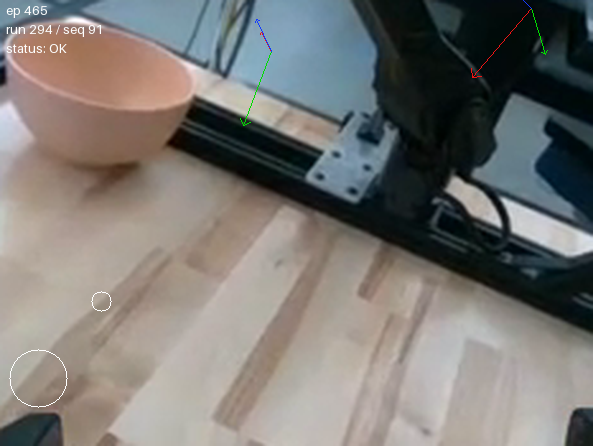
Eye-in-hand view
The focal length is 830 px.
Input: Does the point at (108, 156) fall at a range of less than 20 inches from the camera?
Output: No.
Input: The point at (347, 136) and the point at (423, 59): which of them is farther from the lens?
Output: The point at (347, 136).
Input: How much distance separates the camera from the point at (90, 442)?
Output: 16.8 inches.
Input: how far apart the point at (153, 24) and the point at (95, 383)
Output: 122.7 inches.
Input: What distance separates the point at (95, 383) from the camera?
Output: 18.3 inches.
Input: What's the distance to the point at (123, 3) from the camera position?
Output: 138.7 inches.
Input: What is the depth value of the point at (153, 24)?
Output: 134.4 inches.
